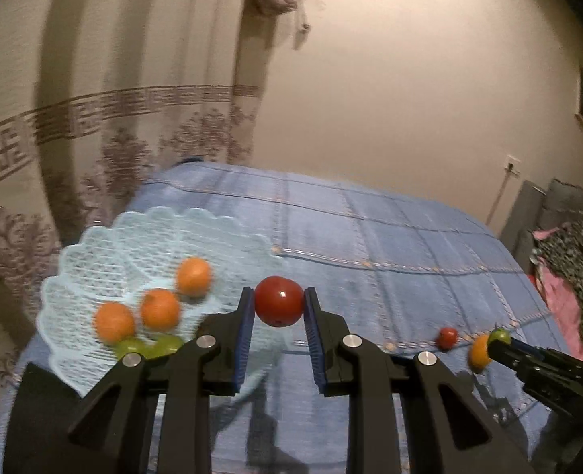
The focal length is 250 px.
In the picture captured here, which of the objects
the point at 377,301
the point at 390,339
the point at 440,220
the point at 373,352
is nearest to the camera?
the point at 373,352

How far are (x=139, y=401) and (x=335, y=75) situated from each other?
3.896 feet

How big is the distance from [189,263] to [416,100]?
3.954 feet

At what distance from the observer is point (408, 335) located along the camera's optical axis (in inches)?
9.43

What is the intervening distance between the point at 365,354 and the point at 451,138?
1349 mm

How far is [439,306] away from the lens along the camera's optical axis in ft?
0.93

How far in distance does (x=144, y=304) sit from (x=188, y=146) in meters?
0.51

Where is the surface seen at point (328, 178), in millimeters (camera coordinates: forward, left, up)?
(1185, -185, 287)

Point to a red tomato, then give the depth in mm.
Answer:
(279, 301), 118 mm

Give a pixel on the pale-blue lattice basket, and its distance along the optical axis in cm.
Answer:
(91, 251), 18.6 cm

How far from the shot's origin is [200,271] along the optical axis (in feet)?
0.72

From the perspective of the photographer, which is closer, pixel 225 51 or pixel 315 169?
pixel 225 51

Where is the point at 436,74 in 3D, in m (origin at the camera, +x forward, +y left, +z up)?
(0.852, -0.716, 0.778)

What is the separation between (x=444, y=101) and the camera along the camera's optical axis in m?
0.91

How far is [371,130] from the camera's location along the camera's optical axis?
104.2cm

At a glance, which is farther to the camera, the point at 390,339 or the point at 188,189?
the point at 188,189

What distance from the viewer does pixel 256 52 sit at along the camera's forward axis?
0.84 m

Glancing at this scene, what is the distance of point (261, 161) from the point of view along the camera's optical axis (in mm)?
1157

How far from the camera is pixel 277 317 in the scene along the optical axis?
11.8cm
